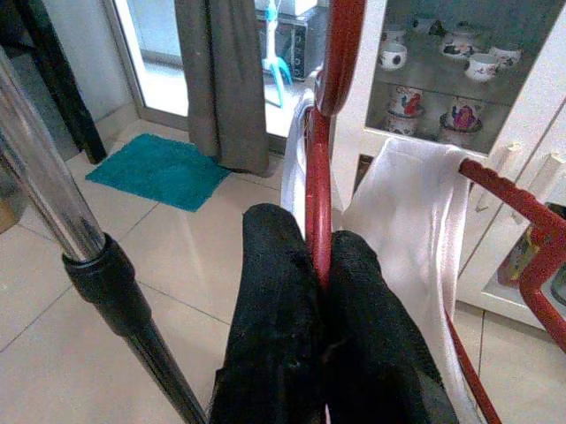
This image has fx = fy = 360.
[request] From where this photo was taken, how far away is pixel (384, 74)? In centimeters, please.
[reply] The depth is 66 cm.
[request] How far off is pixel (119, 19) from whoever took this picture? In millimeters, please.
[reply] Around 1259 mm.
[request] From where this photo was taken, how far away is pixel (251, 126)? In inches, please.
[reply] It's roughly 43 in from the lens.
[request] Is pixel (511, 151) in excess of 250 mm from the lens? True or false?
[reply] True
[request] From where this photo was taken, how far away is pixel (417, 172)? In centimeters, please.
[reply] It's roughly 24 cm from the lens.
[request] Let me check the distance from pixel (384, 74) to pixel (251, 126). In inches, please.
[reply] Best guess: 20 in.
